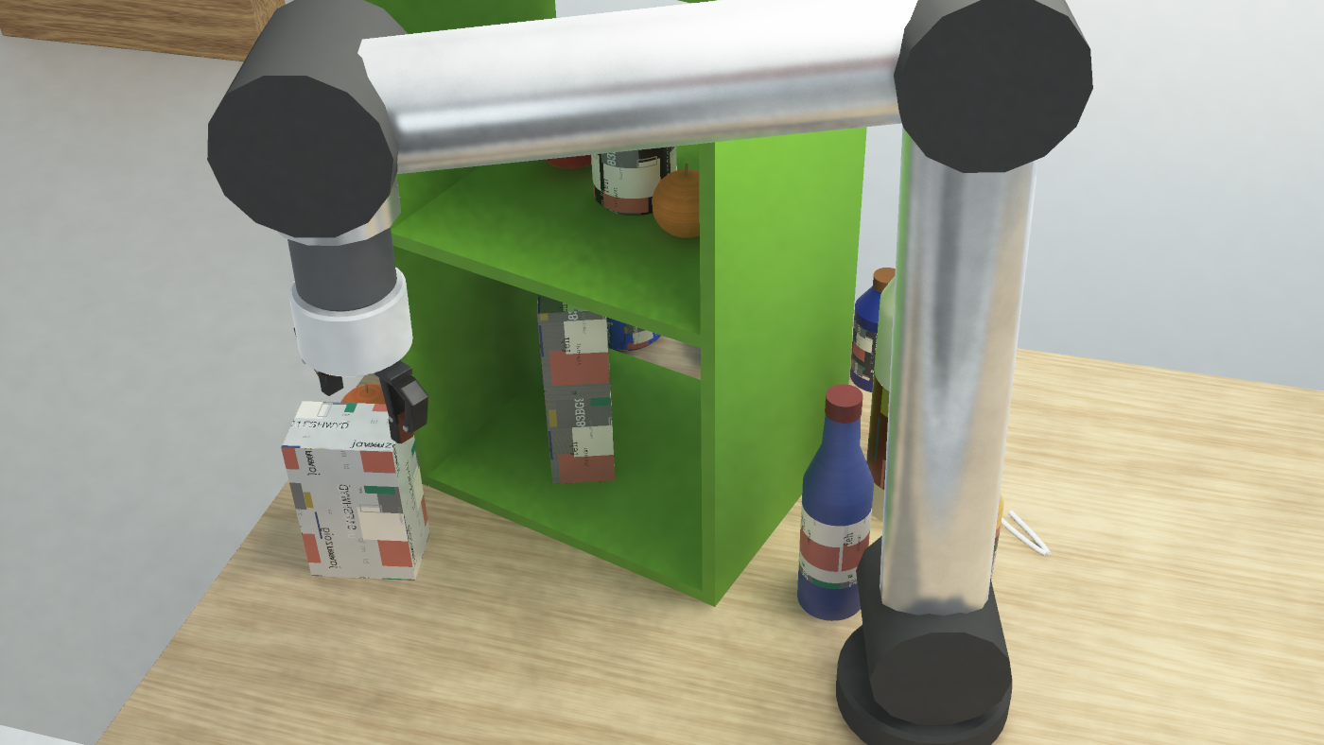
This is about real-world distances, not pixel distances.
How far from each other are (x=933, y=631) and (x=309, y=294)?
51.4cm

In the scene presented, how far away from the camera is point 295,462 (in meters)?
1.247

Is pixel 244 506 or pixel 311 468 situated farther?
pixel 244 506

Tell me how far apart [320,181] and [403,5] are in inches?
15.15

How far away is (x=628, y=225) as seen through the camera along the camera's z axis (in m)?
1.250

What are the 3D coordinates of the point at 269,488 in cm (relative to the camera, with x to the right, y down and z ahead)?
(-72.4, 21.4, 264.4)

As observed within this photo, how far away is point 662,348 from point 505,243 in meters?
0.407

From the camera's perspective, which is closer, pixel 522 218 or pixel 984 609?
pixel 984 609

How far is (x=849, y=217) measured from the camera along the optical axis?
1.289 meters

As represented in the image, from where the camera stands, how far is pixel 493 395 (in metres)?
1.483

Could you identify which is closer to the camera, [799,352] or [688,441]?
[799,352]

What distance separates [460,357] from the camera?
1.409m

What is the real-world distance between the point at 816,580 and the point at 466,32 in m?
0.607

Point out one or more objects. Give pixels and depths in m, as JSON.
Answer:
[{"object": "bottle", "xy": [835, 511], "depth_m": 1.195}]

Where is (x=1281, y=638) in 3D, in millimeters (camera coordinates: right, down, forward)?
(538, 231, 1245)

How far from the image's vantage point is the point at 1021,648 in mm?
1244

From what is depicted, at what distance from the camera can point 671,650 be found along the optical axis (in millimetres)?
1250

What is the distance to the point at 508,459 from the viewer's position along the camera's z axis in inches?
56.70
